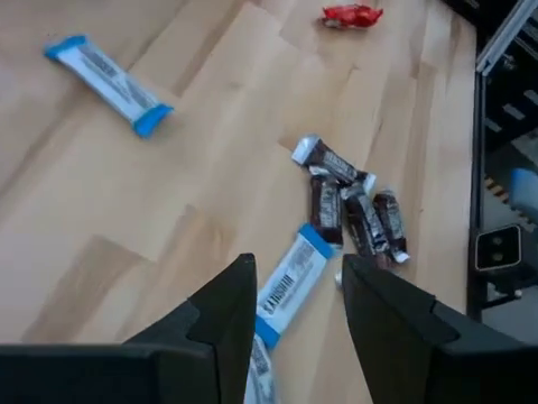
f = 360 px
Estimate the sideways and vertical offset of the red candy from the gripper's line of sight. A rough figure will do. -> right: 0.07 meters; up: 0.11 meters
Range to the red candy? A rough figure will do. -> ~0.41 meters
